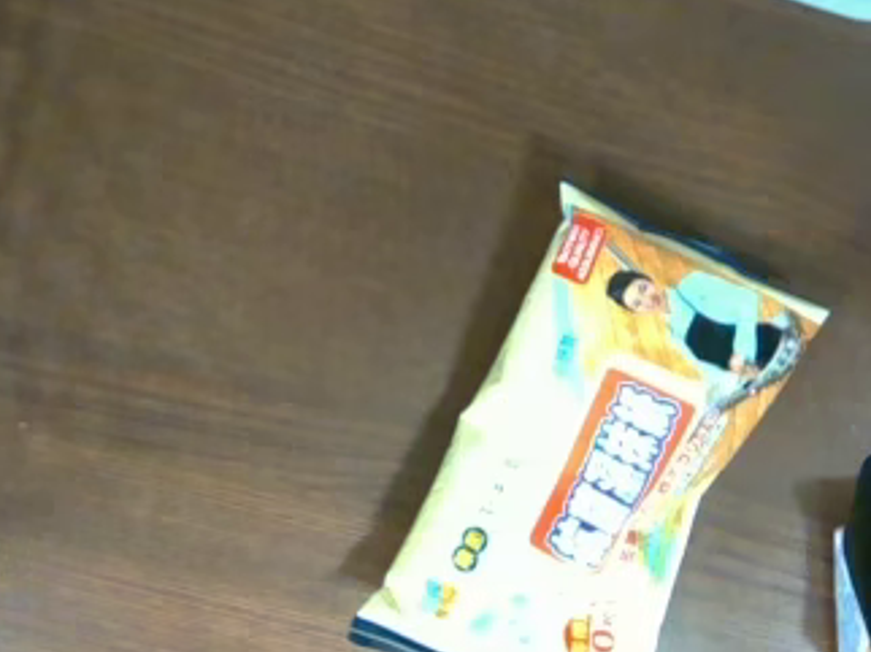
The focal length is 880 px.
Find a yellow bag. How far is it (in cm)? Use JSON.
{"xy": [642, 371], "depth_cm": 36.8}
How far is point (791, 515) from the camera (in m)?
0.424
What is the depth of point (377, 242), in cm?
41.1
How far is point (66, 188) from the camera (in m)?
0.399
